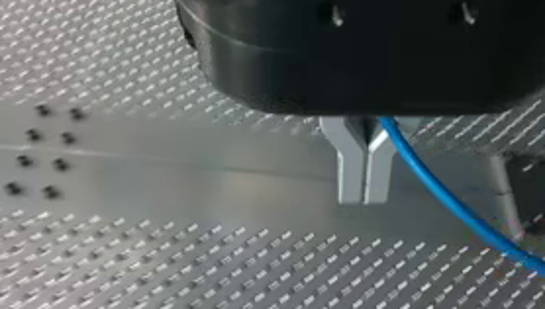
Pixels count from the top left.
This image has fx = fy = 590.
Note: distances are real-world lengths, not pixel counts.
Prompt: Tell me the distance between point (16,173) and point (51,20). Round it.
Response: About 20cm.

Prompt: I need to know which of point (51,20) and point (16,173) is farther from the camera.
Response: Point (51,20).

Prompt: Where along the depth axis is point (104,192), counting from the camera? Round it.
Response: About 53cm.

